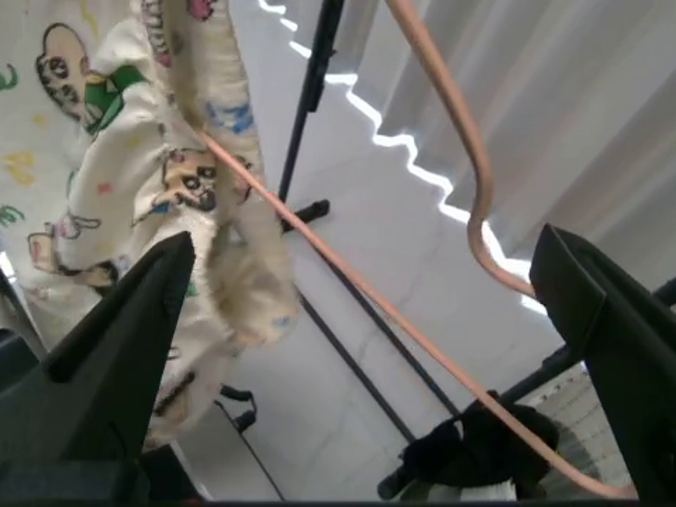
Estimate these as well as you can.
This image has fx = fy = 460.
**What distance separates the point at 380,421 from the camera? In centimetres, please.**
~110.5 cm

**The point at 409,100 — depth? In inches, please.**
~54.7 in

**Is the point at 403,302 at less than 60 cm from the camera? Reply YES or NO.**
NO

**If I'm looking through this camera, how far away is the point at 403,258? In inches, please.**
~54.6 in

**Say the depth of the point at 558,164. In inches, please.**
~39.4 in

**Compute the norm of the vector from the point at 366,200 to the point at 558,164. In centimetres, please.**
~61.3 cm

